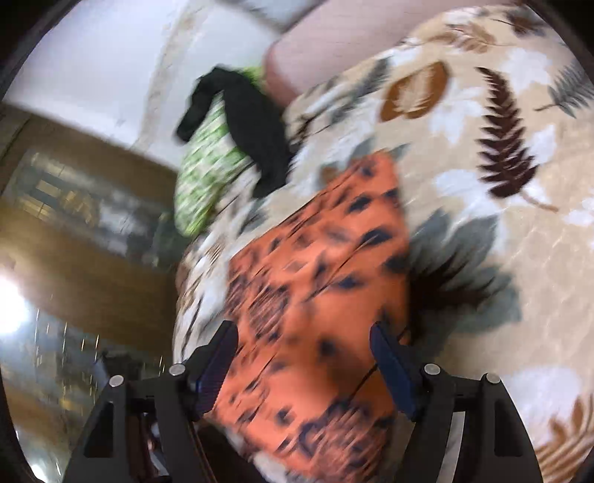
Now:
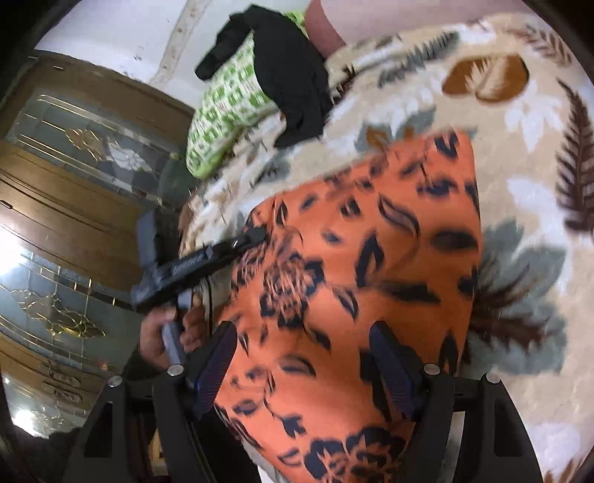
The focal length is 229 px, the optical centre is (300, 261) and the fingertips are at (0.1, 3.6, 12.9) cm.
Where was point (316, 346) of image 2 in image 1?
[293, 348]
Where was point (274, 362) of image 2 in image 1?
[263, 371]
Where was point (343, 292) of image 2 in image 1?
[307, 302]
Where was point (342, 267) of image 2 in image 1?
[304, 284]
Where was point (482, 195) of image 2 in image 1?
[412, 198]
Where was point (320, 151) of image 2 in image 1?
[288, 195]
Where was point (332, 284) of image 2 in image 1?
[298, 298]
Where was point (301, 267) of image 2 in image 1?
[275, 293]
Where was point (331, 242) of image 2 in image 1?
[295, 267]
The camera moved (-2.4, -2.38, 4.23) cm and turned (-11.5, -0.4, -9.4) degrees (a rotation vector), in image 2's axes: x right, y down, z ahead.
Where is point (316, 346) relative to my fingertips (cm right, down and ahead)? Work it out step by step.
Match in image 1: (293, 348)
Lens distortion: small
Corrected for the turn = (293, 348) rotated by (11.5, 0.4, 9.4) degrees = (285, 297)
Disparity in y = 297 - 346 = -49 px
Pixels from centre = 297 - 261 = 36 px
Depth = (focal length * move down - pixels from centre * move ahead) / disparity = (229 * (-2.38) - 36 * 4.23) / (-49) = (-545.02 - 152.28) / (-49) = -697.3 / (-49) = 14.2 cm
Right of the camera: about 1.0 cm
Down from the camera: about 5.5 cm
From the fingertips = (right, down, depth) - fingertips = (1.0, 5.5, 14.2) - (0.1, 3.6, 12.9) = (0.9, 1.9, 1.3) cm
Would the fingertips close on that exact spot? no
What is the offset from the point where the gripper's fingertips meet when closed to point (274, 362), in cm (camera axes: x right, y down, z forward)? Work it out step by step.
Match in image 1: (263, 371)
Lens distortion: small
Corrected for the turn = (263, 371) rotated by (11.5, 0.4, 9.4) degrees = (254, 312)
Disparity in y = 312 - 362 = -50 px
Pixels from centre = 312 - 261 = 51 px
Depth = (focal length * move down - pixels from centre * move ahead) / disparity = (229 * (-2.38) - 51 * 4.23) / (-50) = (-545.02 - 215.73) / (-50) = -760.75 / (-50) = 15.2 cm
Right of the camera: about -1.9 cm
Down from the camera: about 7.3 cm
From the fingertips = (right, down, depth) - fingertips = (-1.9, 7.3, 15.2) - (0.1, 3.6, 12.9) = (-2.0, 3.7, 2.3) cm
Would the fingertips close on that exact spot? no
